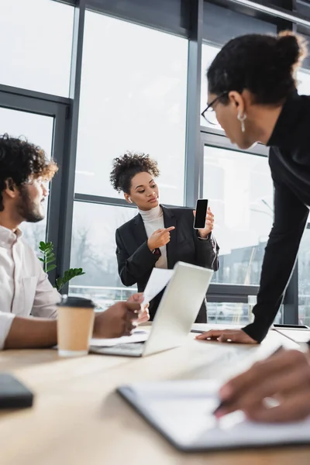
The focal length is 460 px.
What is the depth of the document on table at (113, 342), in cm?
116.9
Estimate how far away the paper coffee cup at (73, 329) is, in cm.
94.6
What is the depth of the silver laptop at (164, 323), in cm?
102.9
